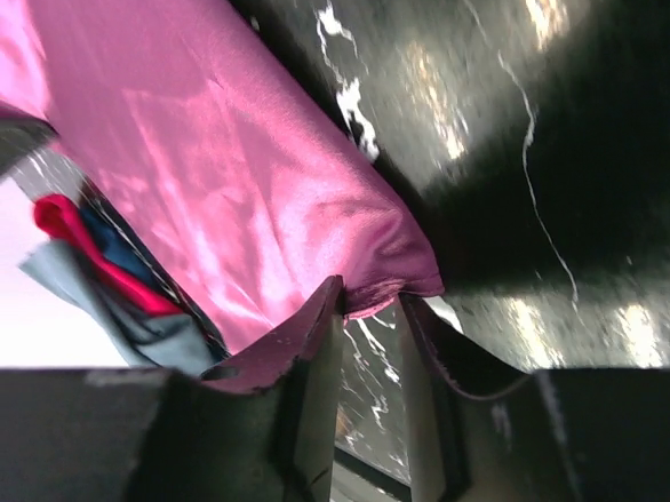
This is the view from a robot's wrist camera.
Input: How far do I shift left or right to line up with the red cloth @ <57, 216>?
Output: About 27.4 cm left.
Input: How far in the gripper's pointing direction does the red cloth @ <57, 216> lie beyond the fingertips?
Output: 18.3 cm in the pointing direction.
